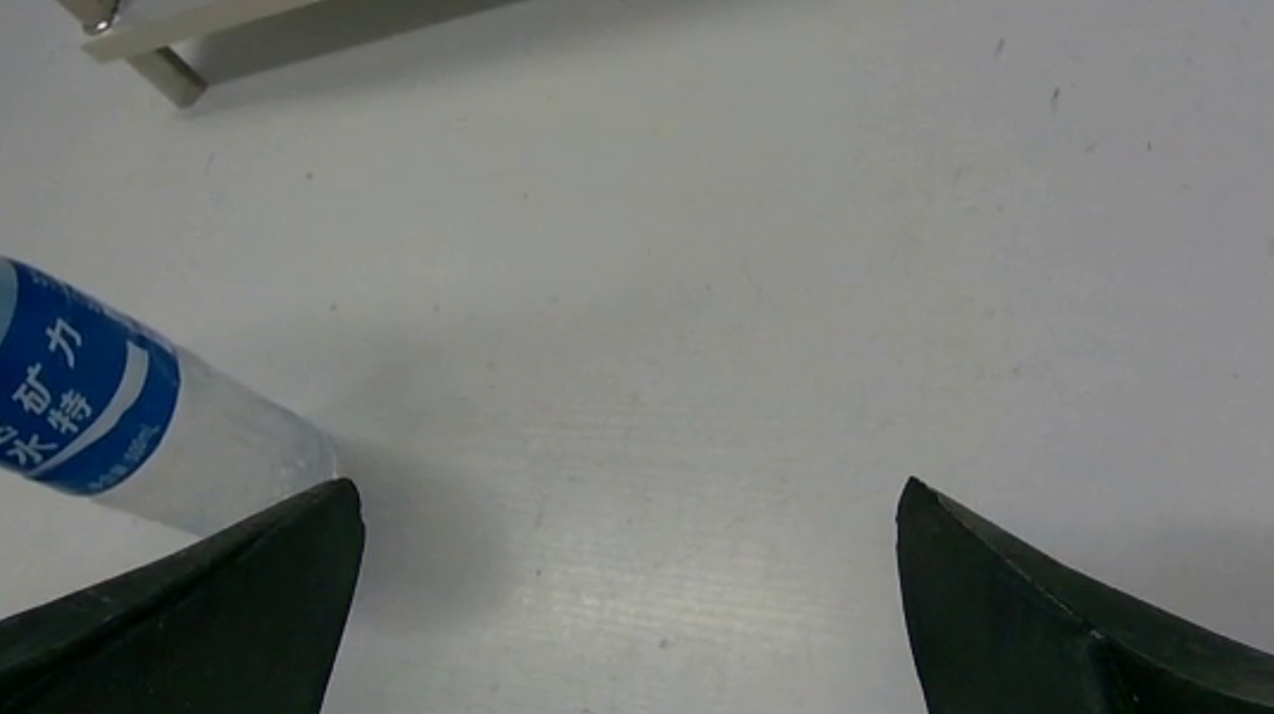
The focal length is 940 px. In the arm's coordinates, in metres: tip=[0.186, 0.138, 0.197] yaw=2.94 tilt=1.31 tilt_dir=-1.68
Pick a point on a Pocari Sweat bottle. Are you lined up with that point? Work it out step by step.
Pocari Sweat bottle: pixel (1, 360)
Spot straight below the gripper: (844, 669)
Error right in the picture ≈ -0.220 m
Error up in the picture ≈ 0.079 m
Picture right, in the arm's axes = (cos(yaw), sin(yaw)) = (cos(2.94), sin(2.94)) = (-0.980, 0.200)
Picture up, in the arm's axes = (-sin(yaw), cos(yaw)) = (-0.200, -0.980)
Move = error right × picture right + error up × picture up = -0.220 × (-0.980, 0.200) + 0.079 × (-0.200, -0.980) = (0.200, -0.121) m
Goal = tip + move = (0.186, 0.138) + (0.200, -0.121) = (0.386, 0.017) m
Length of the move = √(0.200² + (-0.121)²) = 0.234 m
Lined up (within 0.02 m)? 0.234 ≥ 0.02, so no
